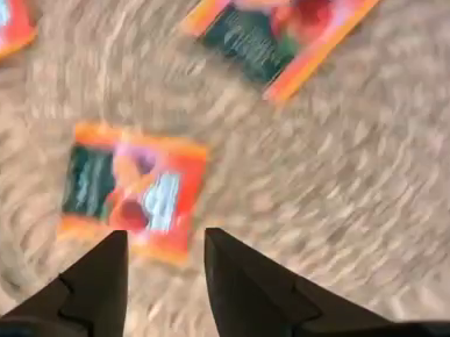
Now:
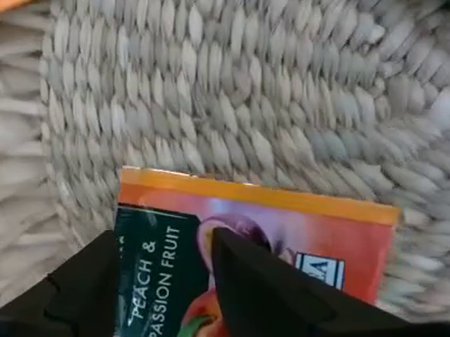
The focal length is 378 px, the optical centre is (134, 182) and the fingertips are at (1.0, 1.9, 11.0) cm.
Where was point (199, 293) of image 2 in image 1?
[111, 191]
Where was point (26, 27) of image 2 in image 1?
[17, 67]
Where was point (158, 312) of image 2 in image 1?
[91, 199]
